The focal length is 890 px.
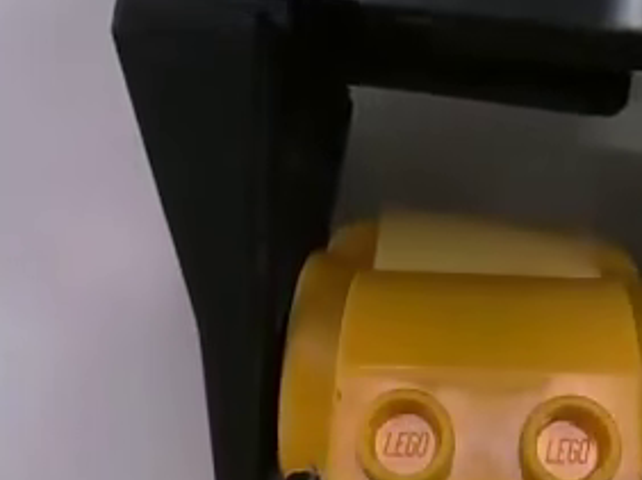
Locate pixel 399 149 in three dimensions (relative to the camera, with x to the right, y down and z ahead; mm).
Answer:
(16, -18, 178)

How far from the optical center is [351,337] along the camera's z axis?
9.6 cm

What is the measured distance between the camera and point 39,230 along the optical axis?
0.585ft

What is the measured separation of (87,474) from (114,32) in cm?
7.8

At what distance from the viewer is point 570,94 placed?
0.15 meters

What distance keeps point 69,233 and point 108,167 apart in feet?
0.05

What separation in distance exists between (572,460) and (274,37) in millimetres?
62

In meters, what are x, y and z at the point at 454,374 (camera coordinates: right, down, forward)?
(0.014, 0.014, 0.091)

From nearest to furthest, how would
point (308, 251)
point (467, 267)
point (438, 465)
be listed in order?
point (438, 465) < point (467, 267) < point (308, 251)

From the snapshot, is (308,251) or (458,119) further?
(458,119)

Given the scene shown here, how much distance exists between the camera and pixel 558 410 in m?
0.09

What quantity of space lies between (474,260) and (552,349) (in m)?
0.02

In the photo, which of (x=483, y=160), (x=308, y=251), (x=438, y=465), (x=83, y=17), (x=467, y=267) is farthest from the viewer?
(x=83, y=17)

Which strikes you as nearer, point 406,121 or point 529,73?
point 529,73

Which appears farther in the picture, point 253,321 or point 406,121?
point 406,121

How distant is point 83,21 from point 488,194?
0.10 metres

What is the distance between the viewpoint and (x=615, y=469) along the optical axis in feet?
0.28

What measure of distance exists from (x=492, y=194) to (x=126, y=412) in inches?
3.05

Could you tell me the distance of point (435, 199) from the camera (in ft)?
0.57

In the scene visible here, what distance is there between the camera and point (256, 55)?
11.1 cm

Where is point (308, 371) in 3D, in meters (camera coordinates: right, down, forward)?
(-0.001, 0.015, 0.104)

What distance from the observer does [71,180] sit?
0.18m

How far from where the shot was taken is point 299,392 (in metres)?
0.10
